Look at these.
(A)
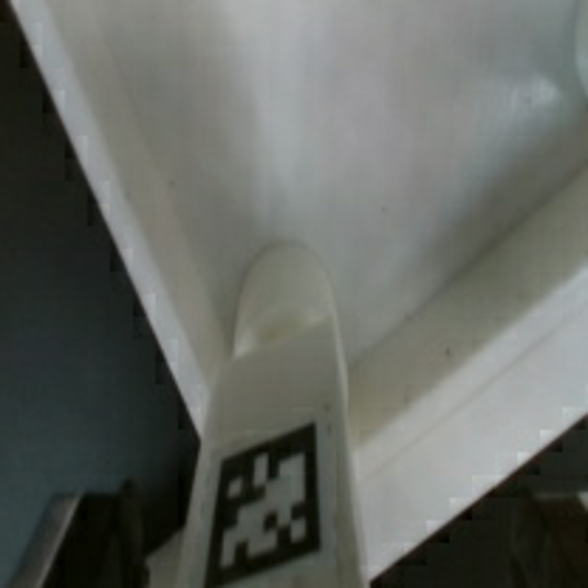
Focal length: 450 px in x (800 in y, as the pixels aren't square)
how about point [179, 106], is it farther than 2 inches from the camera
Yep.
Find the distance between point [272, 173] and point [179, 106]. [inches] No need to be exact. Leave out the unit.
1
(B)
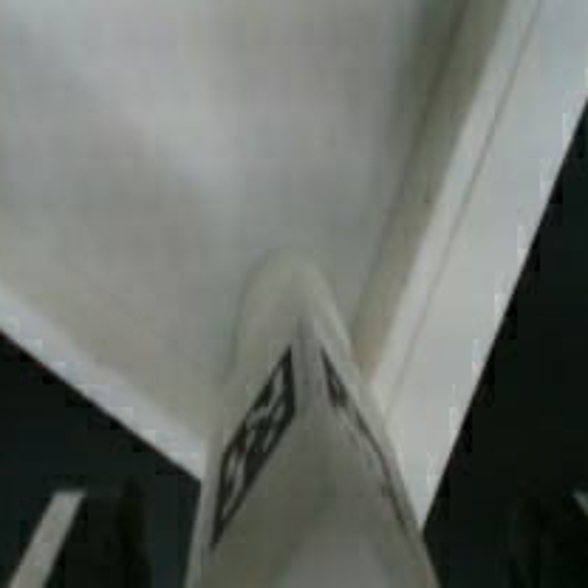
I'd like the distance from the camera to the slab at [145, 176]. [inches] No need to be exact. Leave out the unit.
5
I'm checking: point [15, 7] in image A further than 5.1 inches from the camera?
Nope.
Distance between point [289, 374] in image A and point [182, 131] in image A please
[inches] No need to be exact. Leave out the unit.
2
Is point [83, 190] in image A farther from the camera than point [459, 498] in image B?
Nope.
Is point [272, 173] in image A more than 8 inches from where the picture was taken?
Nope.
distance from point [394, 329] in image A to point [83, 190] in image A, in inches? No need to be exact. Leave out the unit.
4
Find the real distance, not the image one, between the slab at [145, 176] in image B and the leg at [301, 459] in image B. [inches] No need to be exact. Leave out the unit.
3
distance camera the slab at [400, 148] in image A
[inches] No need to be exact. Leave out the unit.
5
